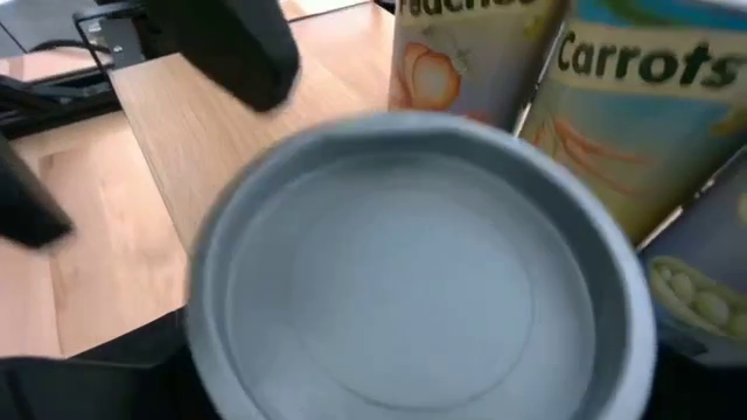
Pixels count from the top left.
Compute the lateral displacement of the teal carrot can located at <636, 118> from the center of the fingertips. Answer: 65 mm to the right.
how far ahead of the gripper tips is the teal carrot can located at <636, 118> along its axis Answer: 14 mm.
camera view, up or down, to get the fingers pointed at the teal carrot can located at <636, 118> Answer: Up.
